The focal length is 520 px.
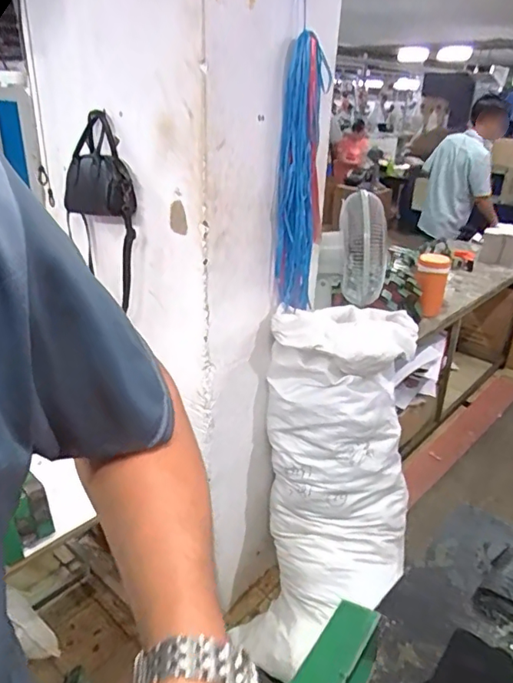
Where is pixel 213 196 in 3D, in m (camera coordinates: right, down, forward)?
(-0.090, -0.309, 1.109)

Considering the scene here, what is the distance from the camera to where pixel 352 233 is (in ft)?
5.204

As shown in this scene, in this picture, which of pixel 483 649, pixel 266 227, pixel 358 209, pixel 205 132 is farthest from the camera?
pixel 358 209

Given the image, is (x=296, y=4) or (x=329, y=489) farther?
(x=329, y=489)

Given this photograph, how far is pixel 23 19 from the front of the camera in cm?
123.0

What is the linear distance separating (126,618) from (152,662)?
5.305 feet

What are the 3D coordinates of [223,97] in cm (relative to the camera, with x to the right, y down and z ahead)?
(-7.1, -52.1, 111.4)

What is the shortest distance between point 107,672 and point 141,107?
1540 millimetres

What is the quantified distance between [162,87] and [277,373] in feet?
2.373

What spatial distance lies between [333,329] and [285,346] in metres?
0.137

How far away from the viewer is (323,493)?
4.559 feet

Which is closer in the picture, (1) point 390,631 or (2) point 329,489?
(1) point 390,631

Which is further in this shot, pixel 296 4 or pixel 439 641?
pixel 296 4

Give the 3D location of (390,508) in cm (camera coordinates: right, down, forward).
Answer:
(36.8, 45.9, 143.6)

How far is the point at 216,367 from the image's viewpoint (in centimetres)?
124.3

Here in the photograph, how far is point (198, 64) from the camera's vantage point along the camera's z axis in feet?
3.242

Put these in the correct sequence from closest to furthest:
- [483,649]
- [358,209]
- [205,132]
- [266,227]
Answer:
[483,649], [205,132], [266,227], [358,209]

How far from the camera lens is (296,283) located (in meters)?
1.398

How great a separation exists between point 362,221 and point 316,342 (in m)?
0.467

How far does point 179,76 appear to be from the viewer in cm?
101.3

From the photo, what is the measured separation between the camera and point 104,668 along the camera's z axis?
1538mm

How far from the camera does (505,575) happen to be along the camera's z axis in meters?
0.616

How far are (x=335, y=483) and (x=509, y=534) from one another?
709 millimetres
